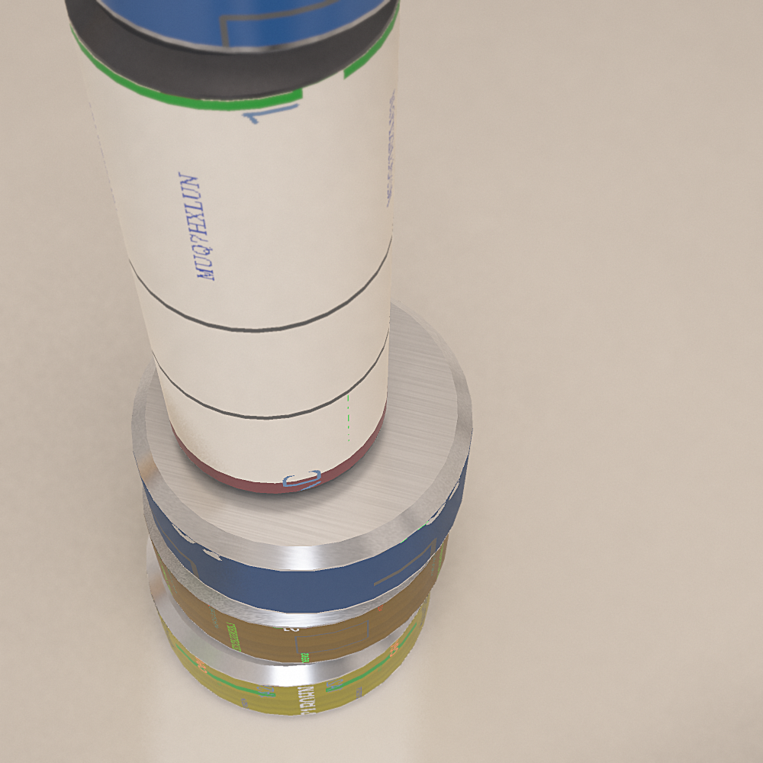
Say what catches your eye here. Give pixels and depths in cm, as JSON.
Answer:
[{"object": "can", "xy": [256, 237], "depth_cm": 20.8}]

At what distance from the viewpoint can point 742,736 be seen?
36.8 centimetres

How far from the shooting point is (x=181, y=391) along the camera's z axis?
261 millimetres

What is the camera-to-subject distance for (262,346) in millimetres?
235

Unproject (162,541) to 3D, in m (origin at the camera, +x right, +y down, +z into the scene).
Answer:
(-0.058, 0.042, 0.325)

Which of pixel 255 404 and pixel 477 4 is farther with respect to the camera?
pixel 477 4

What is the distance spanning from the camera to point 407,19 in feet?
1.756

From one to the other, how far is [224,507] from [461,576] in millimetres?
127

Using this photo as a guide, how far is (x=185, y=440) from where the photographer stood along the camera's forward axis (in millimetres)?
283

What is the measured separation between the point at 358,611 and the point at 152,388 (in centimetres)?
7.7

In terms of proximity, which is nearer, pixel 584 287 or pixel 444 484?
pixel 444 484

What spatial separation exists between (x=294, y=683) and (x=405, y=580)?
5.4 centimetres

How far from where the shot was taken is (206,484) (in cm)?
29.3

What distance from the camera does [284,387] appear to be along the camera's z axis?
0.815ft

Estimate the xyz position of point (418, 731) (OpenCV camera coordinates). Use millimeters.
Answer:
(11, 104, 367)

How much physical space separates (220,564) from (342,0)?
0.157 meters

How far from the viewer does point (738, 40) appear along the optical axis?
53.1cm

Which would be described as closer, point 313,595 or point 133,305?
point 313,595
